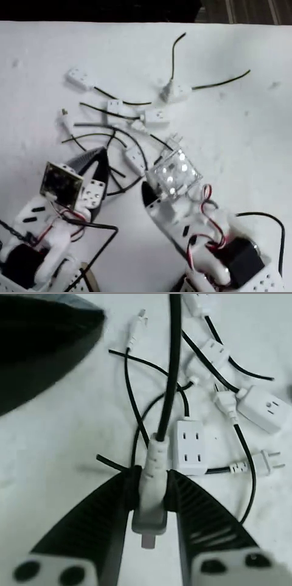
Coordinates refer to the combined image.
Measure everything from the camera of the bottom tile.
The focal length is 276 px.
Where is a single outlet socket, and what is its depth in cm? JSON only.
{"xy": [265, 410], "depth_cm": 27.3}
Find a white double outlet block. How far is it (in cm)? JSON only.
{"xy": [189, 446], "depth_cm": 25.2}
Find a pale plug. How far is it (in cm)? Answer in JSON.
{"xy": [149, 504], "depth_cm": 12.3}
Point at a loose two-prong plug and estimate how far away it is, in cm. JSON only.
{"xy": [262, 461], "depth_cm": 26.0}
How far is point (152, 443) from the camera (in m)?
0.11
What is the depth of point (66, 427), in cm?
27.1
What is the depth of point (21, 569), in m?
0.07
